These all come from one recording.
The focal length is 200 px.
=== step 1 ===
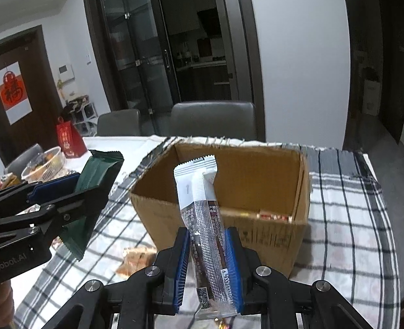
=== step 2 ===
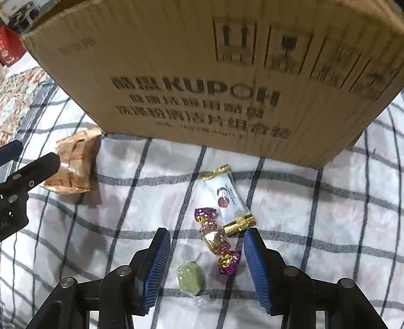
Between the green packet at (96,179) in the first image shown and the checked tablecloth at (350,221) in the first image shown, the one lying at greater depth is the checked tablecloth.
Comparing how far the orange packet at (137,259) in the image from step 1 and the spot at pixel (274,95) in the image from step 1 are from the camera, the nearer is the orange packet at (137,259) in the image from step 1.
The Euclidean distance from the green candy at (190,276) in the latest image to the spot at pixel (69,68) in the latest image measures 0.181 m.
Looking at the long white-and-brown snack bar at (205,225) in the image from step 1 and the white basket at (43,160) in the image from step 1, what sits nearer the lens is the long white-and-brown snack bar.
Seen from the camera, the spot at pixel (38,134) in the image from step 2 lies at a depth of 0.244 m.
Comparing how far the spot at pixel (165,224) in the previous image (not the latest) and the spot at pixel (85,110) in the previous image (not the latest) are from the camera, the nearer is the spot at pixel (165,224) in the previous image (not the latest).
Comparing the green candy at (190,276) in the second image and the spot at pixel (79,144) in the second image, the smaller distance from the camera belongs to the green candy at (190,276) in the second image.
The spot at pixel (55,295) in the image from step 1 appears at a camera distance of 0.272 m.
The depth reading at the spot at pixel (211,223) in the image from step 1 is 0.114 m.
